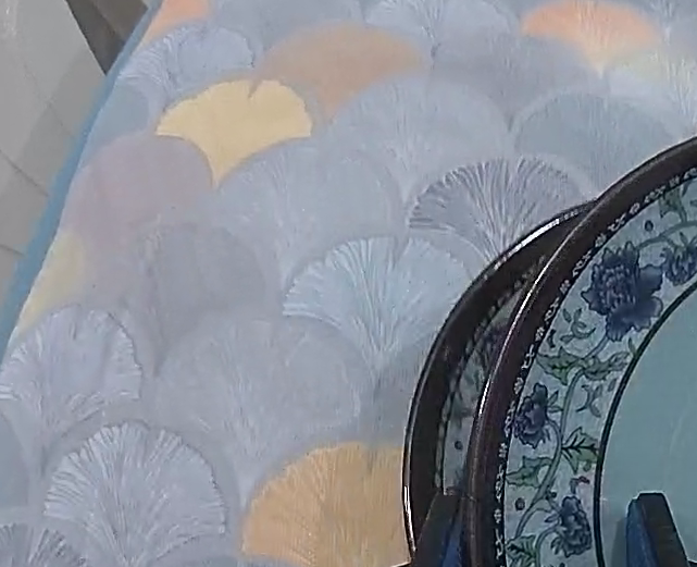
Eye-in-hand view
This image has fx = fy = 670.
Checking: how far is pixel (381, 510) from my camera right now (millimeters)? Leave out the unit.
162
What depth does the camera see pixel (3, 62) at (millimeters)? Leave out the unit.
336
What is the distance between the camera and pixel (41, 57) (millimeters)? Leave out the unit.
363
Is pixel (445, 257) further back in the scene than pixel (475, 53)? Write 1 for yes and 0 for no.
0
From the camera, how far is pixel (352, 69) (millimeters)? Leave out the unit.
244
